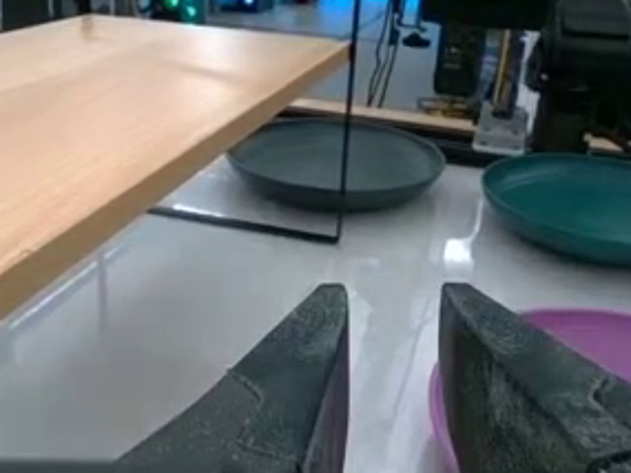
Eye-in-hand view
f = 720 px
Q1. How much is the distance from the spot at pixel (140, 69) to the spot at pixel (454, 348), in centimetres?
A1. 32.3 centimetres.

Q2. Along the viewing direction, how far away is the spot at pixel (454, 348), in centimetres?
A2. 9.1 centimetres.

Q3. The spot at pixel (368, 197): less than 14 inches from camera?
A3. No.

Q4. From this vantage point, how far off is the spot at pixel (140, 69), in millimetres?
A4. 377 millimetres.

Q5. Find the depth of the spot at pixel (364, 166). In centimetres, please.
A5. 66.5 centimetres.

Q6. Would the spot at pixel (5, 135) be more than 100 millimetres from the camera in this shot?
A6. Yes.

